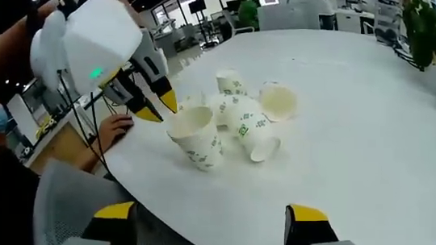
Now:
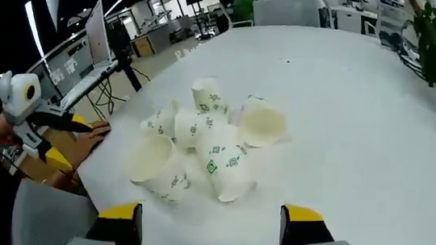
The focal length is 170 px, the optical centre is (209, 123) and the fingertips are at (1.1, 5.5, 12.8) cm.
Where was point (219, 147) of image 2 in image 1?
[248, 113]
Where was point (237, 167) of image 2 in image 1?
[265, 127]
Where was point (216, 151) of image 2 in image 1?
[246, 117]
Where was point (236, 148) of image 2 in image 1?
[262, 115]
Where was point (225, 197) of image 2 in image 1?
[256, 156]
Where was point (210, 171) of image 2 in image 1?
[242, 133]
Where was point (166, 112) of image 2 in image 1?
[195, 97]
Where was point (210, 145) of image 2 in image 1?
[240, 114]
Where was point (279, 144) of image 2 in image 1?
[294, 118]
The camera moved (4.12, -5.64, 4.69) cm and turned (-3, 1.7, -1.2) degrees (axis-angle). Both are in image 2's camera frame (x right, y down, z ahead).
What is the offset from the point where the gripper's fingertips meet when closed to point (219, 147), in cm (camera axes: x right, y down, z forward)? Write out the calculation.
Same point in image 1: (248, 113)
Lens distortion: small
Without the rotation = (248, 113) rotated by (3, -1.7, 1.2) degrees = (243, 105)
Shift in y = 105 - 147 = -42 px
Pixels from centre = 105 - 123 = -18 px
Depth = (focal length · move down - pixels from centre · move ahead) / shift = (170 · (-5.64) - (-18) · 4.69) / (-42) = (-958.8 - (-84.42)) / (-42) = -874.38 / (-42) = 20.8 cm
Right of the camera = (x - centre x) · depth / focal length = (219 - 209) · 20.8 / 170 = 1.2 cm
Down from the camera = (y - centre y) · depth / focal length = (147 - 123) · 20.8 / 170 = 2.9 cm
Offset = (right, down, depth) - fingertips = (1.2, 2.9, 20.8) - (1.1, 5.5, 12.8) = (0.1, -2.6, 8.0) cm
Between the fingers? no
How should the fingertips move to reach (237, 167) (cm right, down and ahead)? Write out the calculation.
Same point in image 1: (265, 127)
Lens distortion: small
Without the rotation = (265, 127) rotated by (3, -1.7, 1.2) degrees = (259, 119)
Shift in y = 119 - 167 = -48 px
Pixels from centre = 119 - 123 = -4 px
Depth = (focal length · move down - pixels from centre · move ahead) / shift = (170 · (-5.64) - (-4) · 4.69) / (-48) = (-958.8 - (-18.76)) / (-48) = -940.04 / (-48) = 19.6 cm
Right of the camera = (x - centre x) · depth / focal length = (237 - 209) · 19.6 / 170 = 3.2 cm
Down from the camera = (y - centre y) · depth / focal length = (167 - 123) · 19.6 / 170 = 5.1 cm
Offset = (right, down, depth) - fingertips = (3.2, 5.1, 19.6) - (1.1, 5.5, 12.8) = (2.1, -0.4, 6.8) cm
Between the fingers? no
